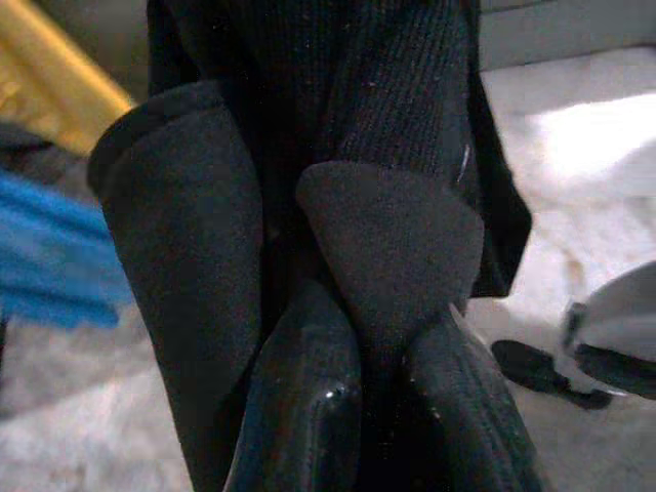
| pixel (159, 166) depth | 0.092 m |
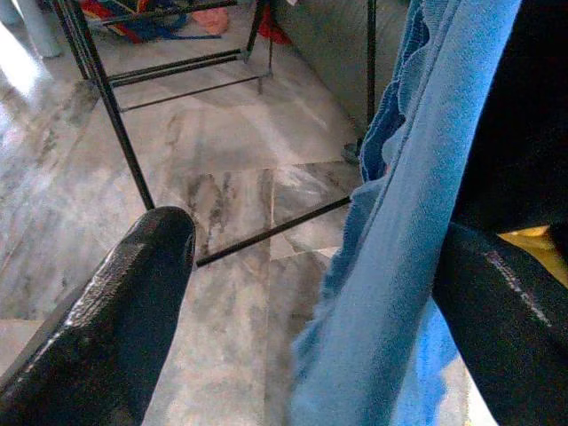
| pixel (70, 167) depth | 0.902 m |
